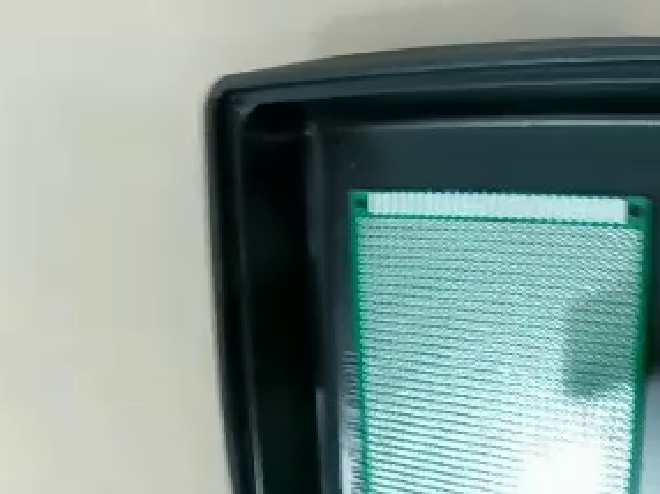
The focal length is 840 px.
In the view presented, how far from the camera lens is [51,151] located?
1.004 ft

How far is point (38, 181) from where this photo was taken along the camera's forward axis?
31.5 centimetres

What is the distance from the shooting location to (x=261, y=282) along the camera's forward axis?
0.218m

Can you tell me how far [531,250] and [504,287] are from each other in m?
0.012

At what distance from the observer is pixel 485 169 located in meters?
0.197

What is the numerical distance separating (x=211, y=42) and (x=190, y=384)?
111 mm

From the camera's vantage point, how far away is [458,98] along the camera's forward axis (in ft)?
0.604

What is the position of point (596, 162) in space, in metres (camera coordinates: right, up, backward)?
(0.059, 0.020, -0.180)

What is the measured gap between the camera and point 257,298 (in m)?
0.217

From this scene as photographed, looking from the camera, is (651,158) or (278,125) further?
(278,125)

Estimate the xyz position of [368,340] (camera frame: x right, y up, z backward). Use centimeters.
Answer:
(1.0, -2.5, -22.4)

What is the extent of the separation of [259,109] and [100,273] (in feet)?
0.389

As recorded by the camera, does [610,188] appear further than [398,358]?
No

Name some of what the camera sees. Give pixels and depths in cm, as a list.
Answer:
- tray [275,370]: 22.3 cm
- board [490,416]: 20.5 cm

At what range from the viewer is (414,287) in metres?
0.213

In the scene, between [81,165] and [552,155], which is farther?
[81,165]

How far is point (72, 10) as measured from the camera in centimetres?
29.0

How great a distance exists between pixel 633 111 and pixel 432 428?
0.325 ft
